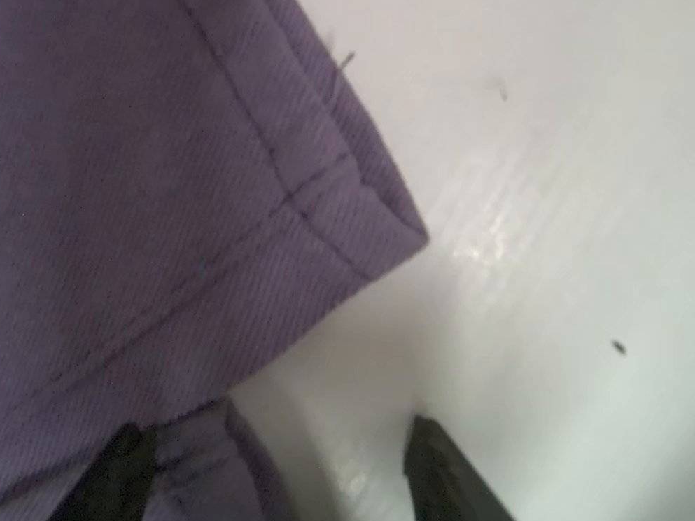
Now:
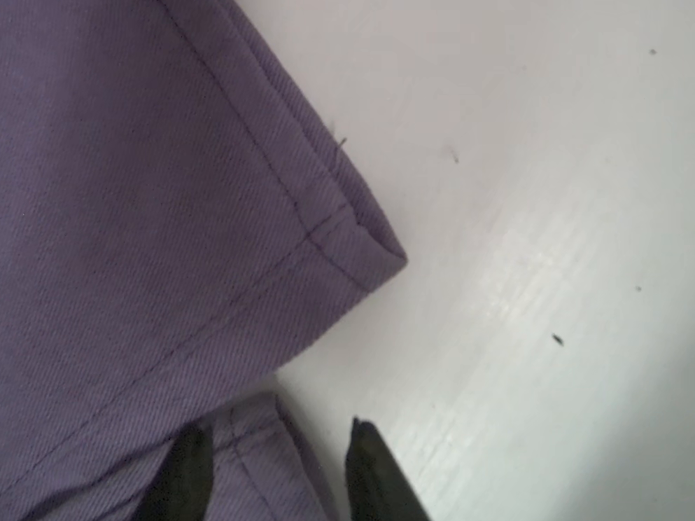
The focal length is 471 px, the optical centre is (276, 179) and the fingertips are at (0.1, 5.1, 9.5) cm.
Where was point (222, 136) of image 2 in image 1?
[165, 46]
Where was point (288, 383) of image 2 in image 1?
[249, 399]
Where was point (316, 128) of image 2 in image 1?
[306, 39]
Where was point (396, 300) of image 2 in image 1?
[404, 293]
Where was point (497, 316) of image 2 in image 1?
[542, 313]
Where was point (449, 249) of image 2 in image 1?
[487, 220]
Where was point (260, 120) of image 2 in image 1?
[222, 23]
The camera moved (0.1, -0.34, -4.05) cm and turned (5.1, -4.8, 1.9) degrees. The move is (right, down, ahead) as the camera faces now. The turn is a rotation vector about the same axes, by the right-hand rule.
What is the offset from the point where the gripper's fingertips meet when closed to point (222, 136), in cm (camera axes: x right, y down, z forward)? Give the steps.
Same point in image 1: (165, 46)
Lens distortion: small
Corrected for the turn = (165, 46) rotated by (-5.1, 4.8, -1.9) degrees = (204, 95)
Parallax in y = 95 − 136 = -41 px
Pixels from centre = 95 − 179 = -84 px
Depth = (focal length × move down − pixels from centre × move ahead) ÷ parallax = (471 × (-0.34) − (-84) × (-4.05)) ÷ (-41) = (-160.14 − 340.2) ÷ (-41) = -500.34 ÷ (-41) = 12.2 cm
Right of the camera = (x − centre x) × depth ÷ focal length = (222 − 276) × 12.2 ÷ 471 = -1.4 cm
Down from the camera = (y − centre y) × depth ÷ focal length = (136 − 179) × 12.2 ÷ 471 = -1.1 cm
From the fingertips = (right, down, depth) − fingertips = (-1.4, -1.1, 12.2) − (0.1, 5.1, 9.5) = (-1.5, -6.2, 2.7) cm
Would closing now pinch that exact spot? no
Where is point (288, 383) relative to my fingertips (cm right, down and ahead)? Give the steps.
Same point in image 1: (249, 399)
Lens distortion: small
Corrected for the turn = (249, 399) rotated by (-5.1, 4.8, -1.9) degrees = (297, 452)
Parallax in y = 452 − 383 = 69 px
Pixels from centre = 452 − 179 = 273 px
Depth = (focal length × move down − pixels from centre × move ahead) ÷ parallax = (471 × (-0.34) − 273 × (-4.05)) ÷ 69 = (-160.14 − (-1105.65)) ÷ 69 = 945.51 ÷ 69 = 13.7 cm
Right of the camera ≈ 0.4 cm
Down from the camera ≈ 5.6 cm
From the fingertips = (right, down, depth) − fingertips = (0.4, 5.6, 13.7) − (0.1, 5.1, 9.5) = (0.3, 0.5, 4.2) cm
Would closing now pinch that exact spot? no
